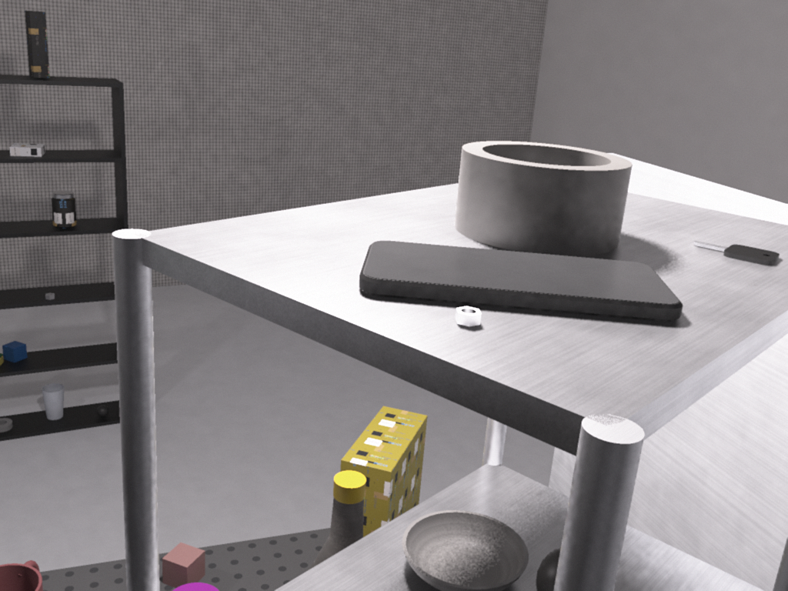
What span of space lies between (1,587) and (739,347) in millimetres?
893

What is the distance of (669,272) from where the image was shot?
430 millimetres

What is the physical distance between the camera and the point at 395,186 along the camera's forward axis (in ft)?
15.12

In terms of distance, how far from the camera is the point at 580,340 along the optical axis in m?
0.32

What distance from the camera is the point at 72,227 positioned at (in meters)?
2.55

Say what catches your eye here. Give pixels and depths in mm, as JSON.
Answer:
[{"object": "cube", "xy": [183, 565], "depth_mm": 1013}, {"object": "key", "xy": [744, 253], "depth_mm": 469}]

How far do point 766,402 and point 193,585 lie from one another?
2.351 feet

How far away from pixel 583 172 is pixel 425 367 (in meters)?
0.18

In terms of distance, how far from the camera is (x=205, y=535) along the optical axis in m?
2.23

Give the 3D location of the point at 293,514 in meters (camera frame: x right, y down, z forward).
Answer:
(-0.295, 0.644, 2.355)

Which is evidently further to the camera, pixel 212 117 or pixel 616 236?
pixel 212 117

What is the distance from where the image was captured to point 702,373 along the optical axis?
1.009ft

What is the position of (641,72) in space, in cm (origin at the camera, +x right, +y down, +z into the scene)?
(125.9, -113.4, 407.6)

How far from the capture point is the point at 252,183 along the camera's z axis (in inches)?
165.95

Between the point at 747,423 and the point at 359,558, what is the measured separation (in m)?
0.51

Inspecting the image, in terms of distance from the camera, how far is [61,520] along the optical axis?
7.369 feet

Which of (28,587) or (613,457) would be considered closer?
(613,457)

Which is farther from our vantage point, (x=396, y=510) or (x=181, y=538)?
(x=181, y=538)
